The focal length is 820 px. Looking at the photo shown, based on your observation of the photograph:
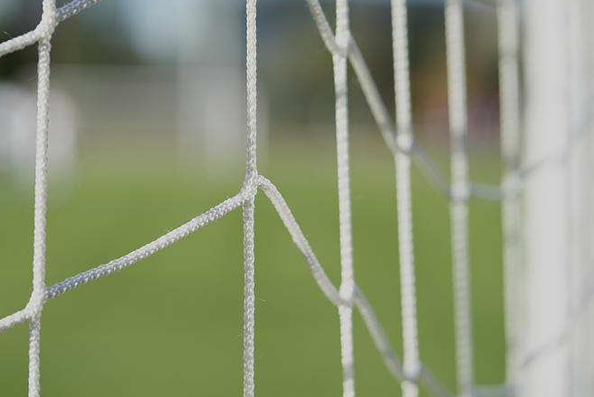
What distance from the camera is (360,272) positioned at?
3624 mm

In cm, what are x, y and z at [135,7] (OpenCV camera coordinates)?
(-235, -278, 1173)

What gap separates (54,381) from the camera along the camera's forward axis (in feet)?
6.39

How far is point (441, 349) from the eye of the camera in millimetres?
2316

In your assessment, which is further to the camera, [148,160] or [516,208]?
[148,160]

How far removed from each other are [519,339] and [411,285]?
429 mm

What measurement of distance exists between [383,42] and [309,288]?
5266 mm

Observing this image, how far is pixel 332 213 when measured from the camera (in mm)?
5630

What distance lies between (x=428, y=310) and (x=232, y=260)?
4.23 ft

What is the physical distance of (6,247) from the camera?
4011 millimetres

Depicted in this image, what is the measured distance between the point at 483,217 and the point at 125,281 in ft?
10.1

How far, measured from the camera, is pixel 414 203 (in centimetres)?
639

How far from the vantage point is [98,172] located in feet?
28.3

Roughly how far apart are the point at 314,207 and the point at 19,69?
7.31 metres

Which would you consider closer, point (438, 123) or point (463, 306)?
point (463, 306)

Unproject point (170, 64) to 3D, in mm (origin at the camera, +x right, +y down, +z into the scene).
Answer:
(-1686, -1784, 10802)

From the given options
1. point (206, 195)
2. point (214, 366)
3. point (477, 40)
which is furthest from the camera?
point (477, 40)

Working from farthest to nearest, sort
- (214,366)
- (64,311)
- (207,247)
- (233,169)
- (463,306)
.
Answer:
(233,169) > (207,247) > (64,311) > (214,366) > (463,306)

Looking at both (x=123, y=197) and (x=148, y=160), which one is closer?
(x=123, y=197)

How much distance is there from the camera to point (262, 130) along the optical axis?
9.70 metres

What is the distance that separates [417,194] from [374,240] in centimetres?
260

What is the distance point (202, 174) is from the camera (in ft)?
27.2

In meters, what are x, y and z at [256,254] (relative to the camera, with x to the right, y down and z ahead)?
(-0.19, 0.27, 3.90)
